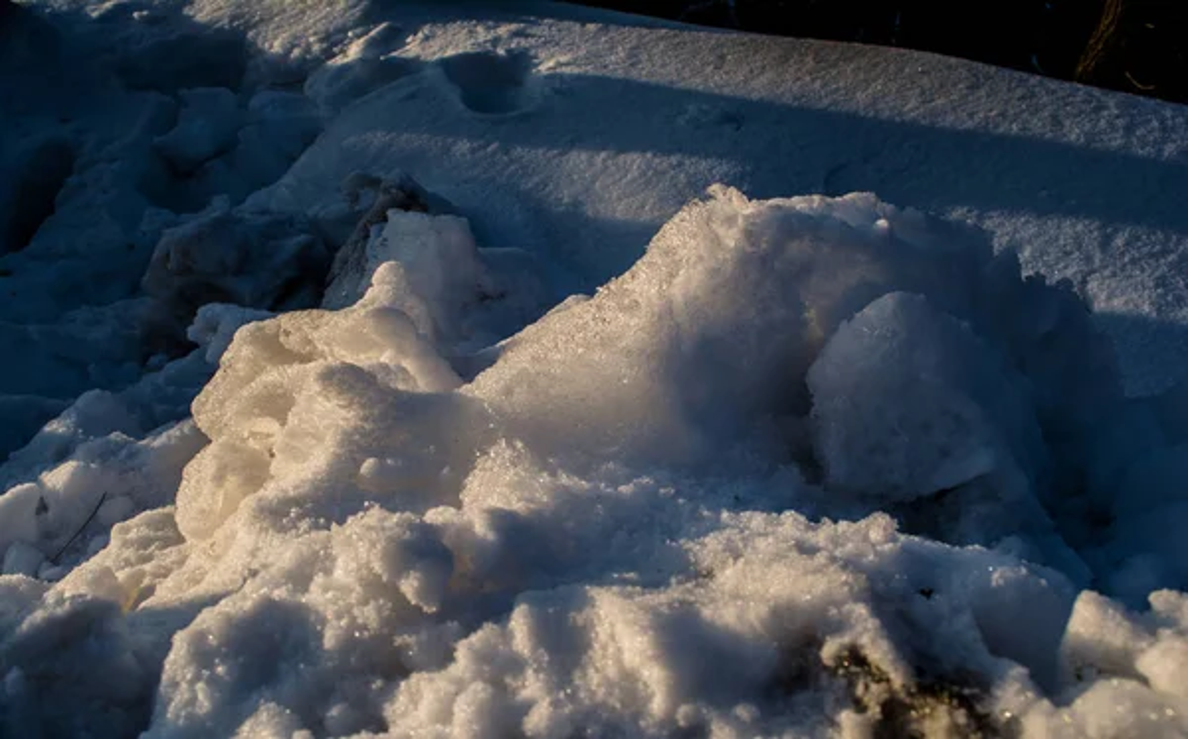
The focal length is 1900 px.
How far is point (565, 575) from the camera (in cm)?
117.8
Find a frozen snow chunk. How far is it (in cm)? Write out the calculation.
Location: (913, 403)
Edges: (808, 379), (1038, 434)
Span in pixels = √((1038 - 808)² + (434 - 379)²) = 236 px
Real span ≈ 16.0 cm
Depth = focal length × real span / span in pixels = 1900 × 16.0 / 236 = 128.8 cm
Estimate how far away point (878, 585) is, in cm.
111.3
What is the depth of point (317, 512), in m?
1.261
